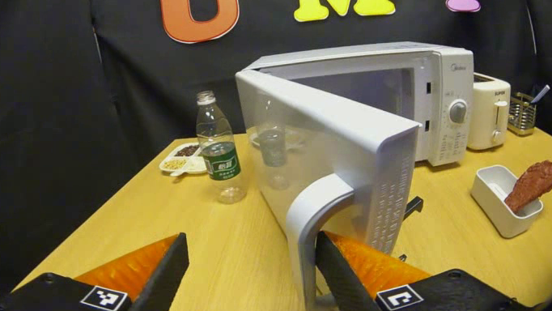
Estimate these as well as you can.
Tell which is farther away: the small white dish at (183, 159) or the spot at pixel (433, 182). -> The small white dish at (183, 159) lies farther out.
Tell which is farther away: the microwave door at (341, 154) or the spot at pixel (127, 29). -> The spot at pixel (127, 29) lies farther out.
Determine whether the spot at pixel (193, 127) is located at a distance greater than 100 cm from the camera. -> no
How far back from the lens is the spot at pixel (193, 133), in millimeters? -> 856 mm from the camera.
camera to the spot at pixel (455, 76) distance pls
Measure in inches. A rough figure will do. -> The spot at pixel (455, 76) sits about 13 in away.
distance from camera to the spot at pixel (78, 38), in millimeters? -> It's 596 mm away.
